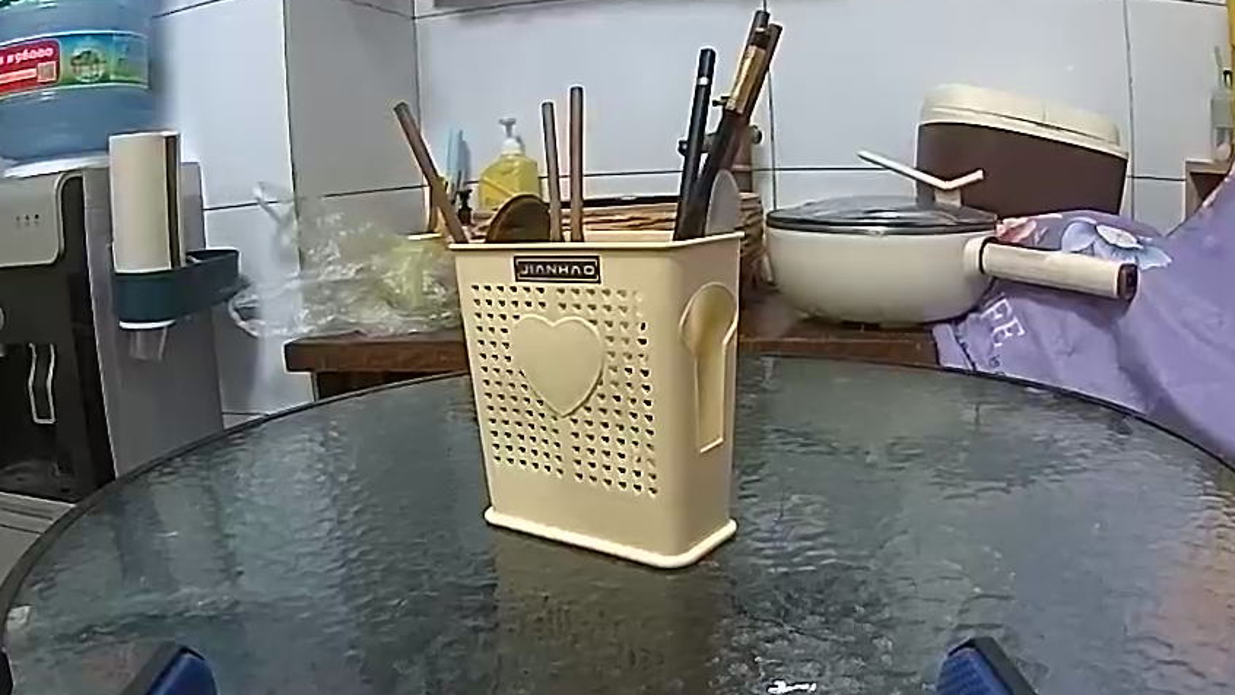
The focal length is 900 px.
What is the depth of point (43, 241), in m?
0.927
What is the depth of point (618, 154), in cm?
142.2
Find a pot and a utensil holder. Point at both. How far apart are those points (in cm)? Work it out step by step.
Pot: at (860, 257), depth ~ 93.0 cm
Utensil holder: at (600, 349), depth ~ 42.1 cm
Difference in the image plane ~ 32.2 cm
Depth difference = 93.0 - 42.1 = 50.9 cm
Total distance = sqrt(difference in the image plane**2 + depth difference**2) = sqrt(32.2**2 + 50.9**2) = 60.2 cm
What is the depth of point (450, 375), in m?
0.885
